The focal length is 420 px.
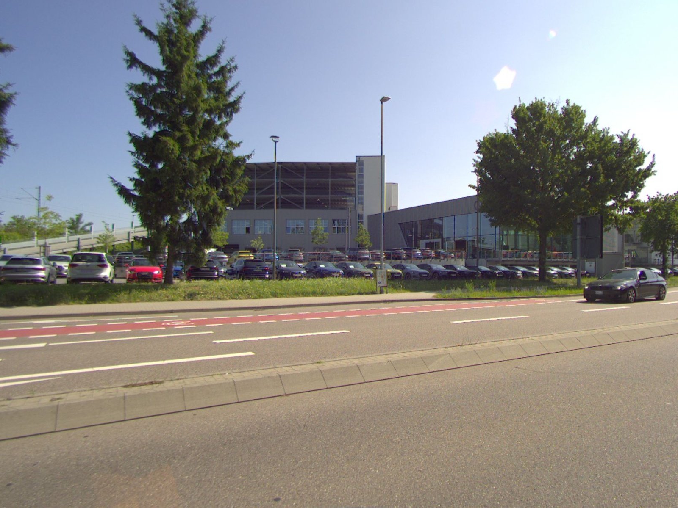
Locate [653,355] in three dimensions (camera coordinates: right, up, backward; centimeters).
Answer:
(500, -155, -636)

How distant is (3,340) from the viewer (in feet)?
27.4

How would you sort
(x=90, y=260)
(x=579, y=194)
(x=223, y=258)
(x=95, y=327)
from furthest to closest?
(x=223, y=258), (x=579, y=194), (x=90, y=260), (x=95, y=327)

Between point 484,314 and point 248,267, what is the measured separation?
1594cm

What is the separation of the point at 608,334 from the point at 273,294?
14558 mm

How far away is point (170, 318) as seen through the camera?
469 inches

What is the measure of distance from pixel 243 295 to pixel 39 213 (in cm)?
2418

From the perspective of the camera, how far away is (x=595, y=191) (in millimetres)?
27642

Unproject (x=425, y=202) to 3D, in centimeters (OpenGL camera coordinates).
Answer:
(1491, 856, -7084)

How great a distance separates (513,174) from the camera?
29.2 m

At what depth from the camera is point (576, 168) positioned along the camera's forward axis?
27096 millimetres

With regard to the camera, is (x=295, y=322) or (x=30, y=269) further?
(x=30, y=269)

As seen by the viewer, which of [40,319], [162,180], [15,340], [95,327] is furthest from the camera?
[162,180]

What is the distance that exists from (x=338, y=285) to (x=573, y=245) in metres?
17.2

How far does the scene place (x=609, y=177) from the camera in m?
27.8

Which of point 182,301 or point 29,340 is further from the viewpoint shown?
point 182,301

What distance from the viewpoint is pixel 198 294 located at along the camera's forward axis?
18.2 meters

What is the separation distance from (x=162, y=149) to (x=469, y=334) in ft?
47.1

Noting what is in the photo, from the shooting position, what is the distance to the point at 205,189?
19.7 m

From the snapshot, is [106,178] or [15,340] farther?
[106,178]

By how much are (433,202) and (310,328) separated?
62731 millimetres

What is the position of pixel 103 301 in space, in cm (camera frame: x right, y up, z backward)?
(-874, -170, -1599)

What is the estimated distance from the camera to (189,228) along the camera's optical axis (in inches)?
783
